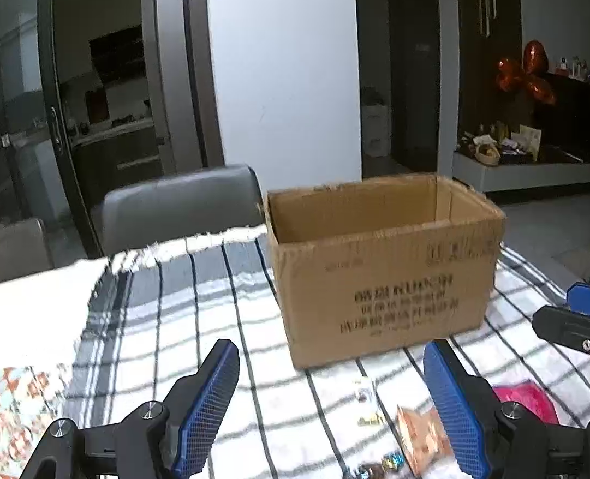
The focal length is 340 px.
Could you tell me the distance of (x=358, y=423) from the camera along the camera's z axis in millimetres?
277

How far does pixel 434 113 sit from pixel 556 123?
45.71 inches

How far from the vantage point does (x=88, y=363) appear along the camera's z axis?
14.75 inches

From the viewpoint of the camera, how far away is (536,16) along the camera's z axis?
184.4cm

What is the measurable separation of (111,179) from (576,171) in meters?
4.478

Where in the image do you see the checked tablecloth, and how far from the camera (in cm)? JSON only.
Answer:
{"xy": [203, 302], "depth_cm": 47.4}

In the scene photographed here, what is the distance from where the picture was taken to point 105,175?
3.021m

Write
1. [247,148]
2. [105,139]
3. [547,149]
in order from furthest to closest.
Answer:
[105,139] → [547,149] → [247,148]

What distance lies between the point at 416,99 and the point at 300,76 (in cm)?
203.5

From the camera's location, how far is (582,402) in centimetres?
22.7

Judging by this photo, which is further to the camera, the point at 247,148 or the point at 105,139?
the point at 105,139

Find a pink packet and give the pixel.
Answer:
(526, 399)

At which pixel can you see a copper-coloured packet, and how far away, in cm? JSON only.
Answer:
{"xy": [416, 433], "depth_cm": 23.0}

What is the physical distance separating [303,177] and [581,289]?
135.7 cm

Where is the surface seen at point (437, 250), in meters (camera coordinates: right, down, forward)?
(0.131, 0.009, 0.289)

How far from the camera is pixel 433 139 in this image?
105.95 inches

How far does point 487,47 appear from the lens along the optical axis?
1942mm

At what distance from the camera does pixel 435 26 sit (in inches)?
86.14

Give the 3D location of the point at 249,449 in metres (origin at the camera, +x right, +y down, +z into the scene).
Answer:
(-0.047, 0.192, 0.265)

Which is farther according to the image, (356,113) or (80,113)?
(80,113)
